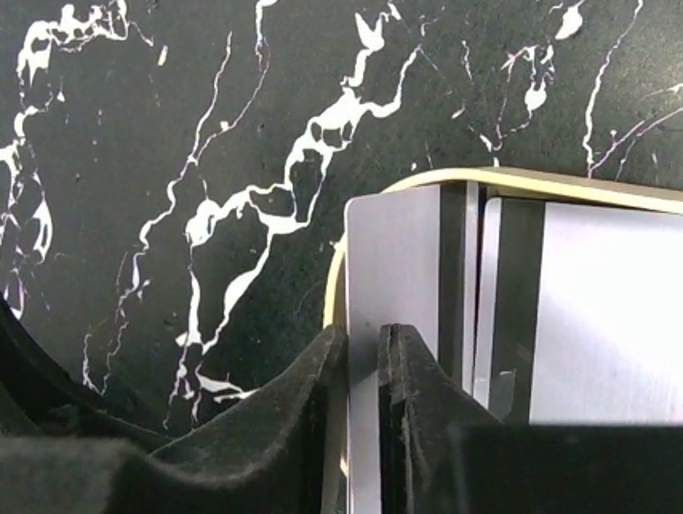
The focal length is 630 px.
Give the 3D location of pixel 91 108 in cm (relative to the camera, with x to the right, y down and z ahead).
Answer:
(-10.0, -6.0, 26.1)

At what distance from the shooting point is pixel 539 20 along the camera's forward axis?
176 millimetres

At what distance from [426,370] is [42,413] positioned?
15.1cm

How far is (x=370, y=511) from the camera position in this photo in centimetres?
15.9

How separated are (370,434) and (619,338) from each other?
0.07m

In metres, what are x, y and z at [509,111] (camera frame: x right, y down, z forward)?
(0.050, -0.043, 0.184)

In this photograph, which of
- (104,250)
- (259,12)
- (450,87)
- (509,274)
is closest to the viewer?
(509,274)

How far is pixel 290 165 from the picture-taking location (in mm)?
222

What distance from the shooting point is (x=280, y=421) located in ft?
0.28

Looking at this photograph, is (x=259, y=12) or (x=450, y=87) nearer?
(x=450, y=87)

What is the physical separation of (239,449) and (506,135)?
0.460 feet

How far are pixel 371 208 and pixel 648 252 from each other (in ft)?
0.23

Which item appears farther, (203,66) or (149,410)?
(149,410)

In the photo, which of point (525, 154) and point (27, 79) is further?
point (27, 79)

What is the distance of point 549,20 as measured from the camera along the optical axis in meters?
0.17

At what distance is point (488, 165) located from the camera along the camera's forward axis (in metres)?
0.19

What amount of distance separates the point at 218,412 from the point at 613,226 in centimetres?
17.2

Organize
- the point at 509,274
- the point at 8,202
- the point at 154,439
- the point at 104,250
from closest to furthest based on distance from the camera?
the point at 509,274 → the point at 154,439 → the point at 104,250 → the point at 8,202

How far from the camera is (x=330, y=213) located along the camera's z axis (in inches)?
8.59

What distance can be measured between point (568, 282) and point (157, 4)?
179 millimetres

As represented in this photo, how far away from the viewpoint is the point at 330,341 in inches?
5.09

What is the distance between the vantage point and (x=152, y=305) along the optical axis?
264mm

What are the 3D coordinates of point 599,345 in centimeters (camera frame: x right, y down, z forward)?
(6.7, 2.3, 15.9)
